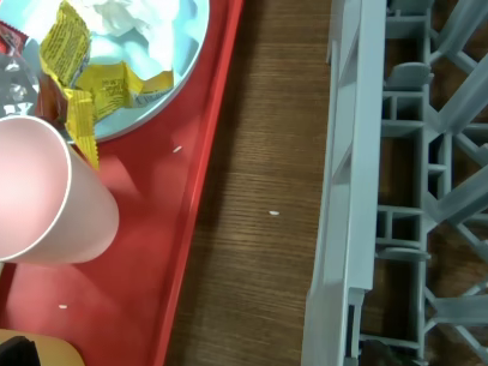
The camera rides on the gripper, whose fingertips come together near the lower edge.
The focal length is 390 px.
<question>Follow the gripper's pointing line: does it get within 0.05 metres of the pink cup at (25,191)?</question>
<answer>No</answer>
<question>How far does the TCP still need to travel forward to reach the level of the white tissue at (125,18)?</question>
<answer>221 millimetres</answer>
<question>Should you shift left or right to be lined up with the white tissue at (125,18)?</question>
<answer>Left</answer>
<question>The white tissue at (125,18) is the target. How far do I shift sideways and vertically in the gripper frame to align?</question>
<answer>Left: 48 millimetres / up: 83 millimetres</answer>
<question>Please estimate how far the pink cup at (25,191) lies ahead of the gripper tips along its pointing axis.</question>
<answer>140 millimetres</answer>
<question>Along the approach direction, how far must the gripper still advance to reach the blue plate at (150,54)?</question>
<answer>214 millimetres</answer>
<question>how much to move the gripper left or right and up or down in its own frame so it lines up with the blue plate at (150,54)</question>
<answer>Left: 31 millimetres / up: 61 millimetres</answer>
